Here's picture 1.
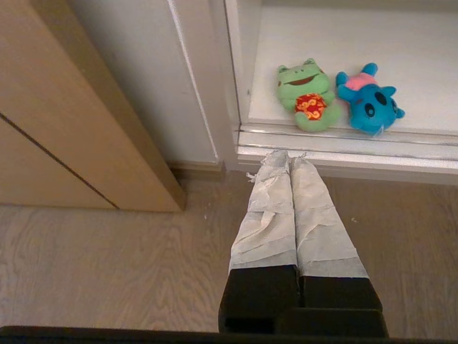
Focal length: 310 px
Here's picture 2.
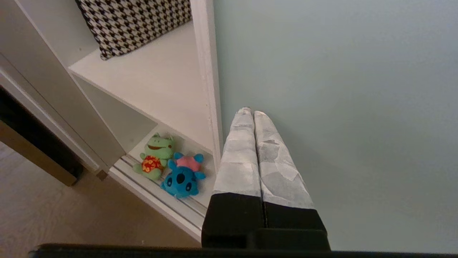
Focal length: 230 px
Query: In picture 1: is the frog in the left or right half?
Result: Right
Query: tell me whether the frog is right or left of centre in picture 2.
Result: Left
